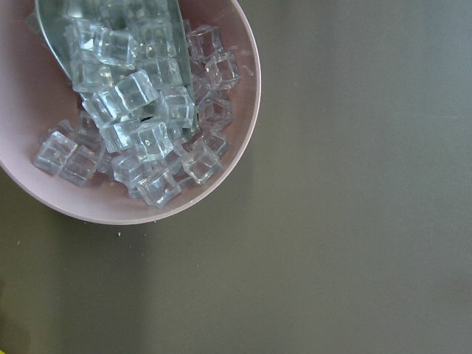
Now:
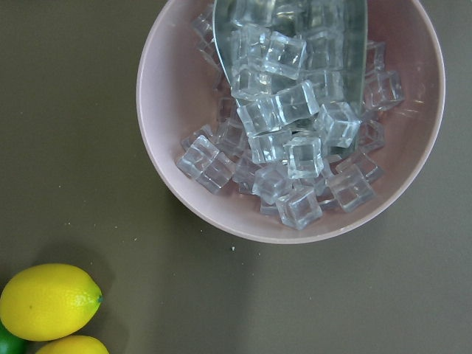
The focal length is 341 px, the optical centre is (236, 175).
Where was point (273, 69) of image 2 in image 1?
[109, 61]
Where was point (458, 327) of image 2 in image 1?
[322, 266]
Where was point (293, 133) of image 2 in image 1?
[143, 119]
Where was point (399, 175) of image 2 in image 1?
[237, 147]
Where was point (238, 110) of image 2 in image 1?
[83, 103]
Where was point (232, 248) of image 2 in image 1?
[118, 233]
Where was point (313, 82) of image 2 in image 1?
[148, 70]
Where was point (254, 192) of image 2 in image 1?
[117, 179]
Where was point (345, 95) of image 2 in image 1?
[182, 79]
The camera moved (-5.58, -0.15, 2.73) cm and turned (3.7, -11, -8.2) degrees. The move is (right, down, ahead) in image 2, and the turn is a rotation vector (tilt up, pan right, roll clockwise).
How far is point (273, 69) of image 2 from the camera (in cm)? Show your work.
Match in image 1: (109, 61)
Lens distortion: small
Corrected for the turn = (109, 61) rotated by (-3.7, 11, 8.2) degrees = (195, 78)
Parallax in x = 195 − 273 = -78 px
Pixels from centre = 195 − 236 = -41 px
Depth = (focal length × move right − pixels from centre × move ahead) / parallax = (341 × (-5.58) − (-41) × 2.73) / (-78) = (-1902.78 − (-111.93)) / (-78) = -1790.85 / (-78) = 23.0 cm
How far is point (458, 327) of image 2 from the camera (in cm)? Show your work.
Match in image 1: (322, 266)
Lens distortion: small
Corrected for the turn = (322, 266) rotated by (-3.7, 11, 8.2) degrees = (381, 315)
Parallax in x = 381 − 458 = -77 px
Pixels from centre = 381 − 236 = 145 px
Depth = (focal length × move right − pixels from centre × move ahead) / parallax = (341 × (-5.58) − 145 × 2.73) / (-77) = (-1902.78 − 395.85) / (-77) = -2298.63 / (-77) = 29.9 cm
